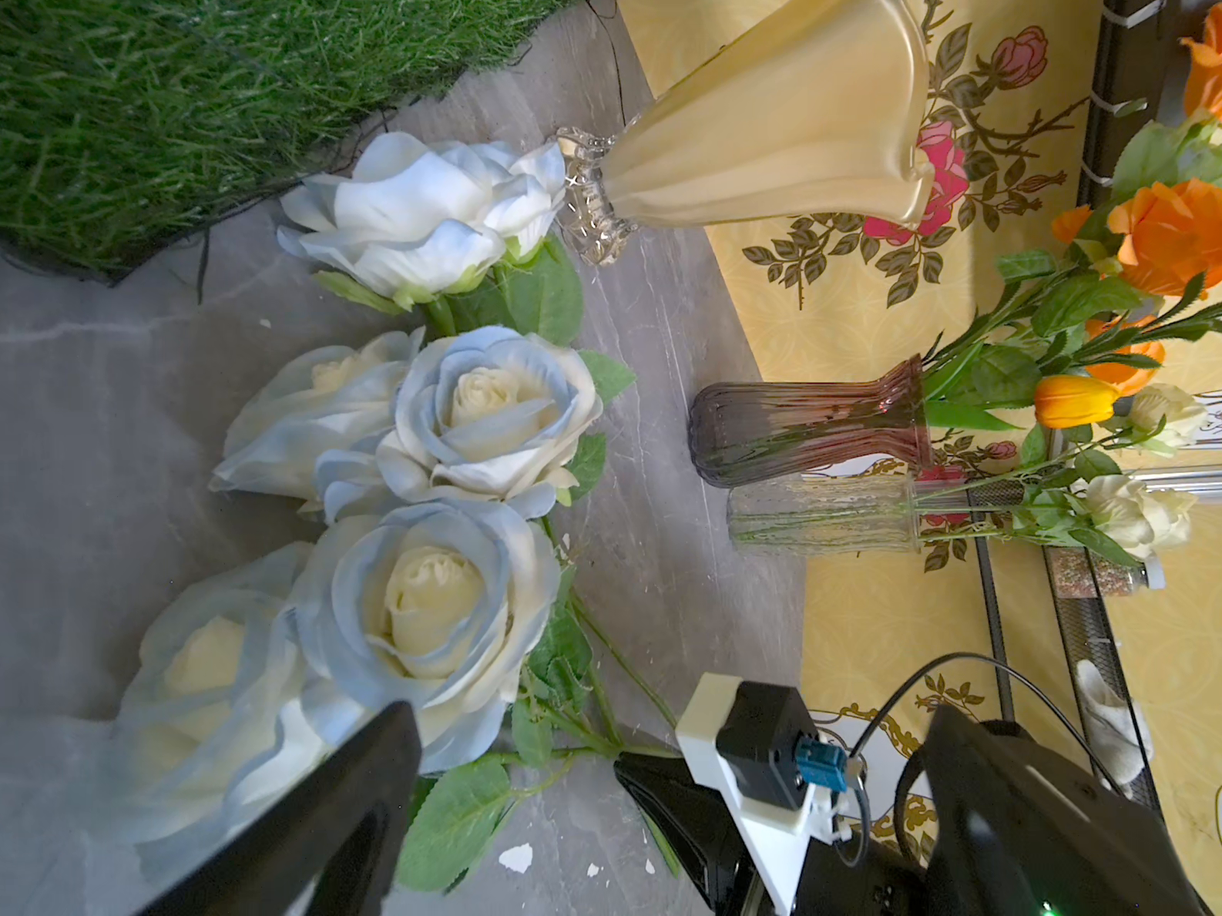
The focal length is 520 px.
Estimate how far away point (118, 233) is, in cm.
14.6
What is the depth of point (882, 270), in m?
0.66
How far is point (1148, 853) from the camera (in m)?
0.17
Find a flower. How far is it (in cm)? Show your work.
Position in the image: (1186, 227)
Endpoints: (1172, 187), (1194, 276)
Size in the image = sqrt((1194 - 1172)^2 + (276 - 187)^2) = 92 px
Physical size: about 5.1 cm
Depth = focal length * physical size / size in the image = 520 * 5.1 / 92 = 28.8 cm
